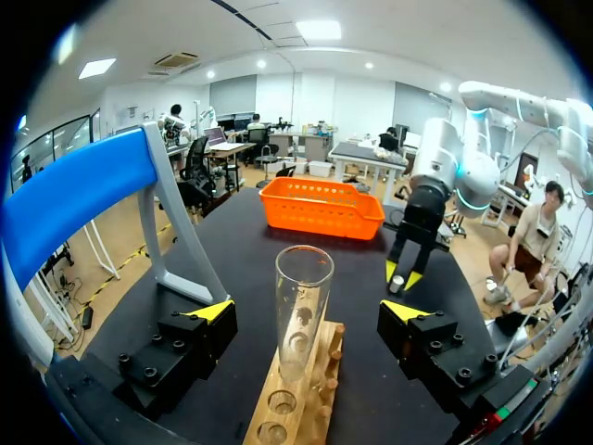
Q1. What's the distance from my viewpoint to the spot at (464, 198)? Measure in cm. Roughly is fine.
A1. 34 cm

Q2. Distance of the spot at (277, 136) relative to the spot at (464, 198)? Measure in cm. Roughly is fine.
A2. 379 cm

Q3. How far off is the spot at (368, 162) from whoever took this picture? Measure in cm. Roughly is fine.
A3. 156 cm

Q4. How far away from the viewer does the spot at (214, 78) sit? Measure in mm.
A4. 3803 mm

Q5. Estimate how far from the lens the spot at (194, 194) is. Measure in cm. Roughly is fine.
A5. 133 cm

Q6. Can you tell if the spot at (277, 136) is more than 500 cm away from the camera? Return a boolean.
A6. False

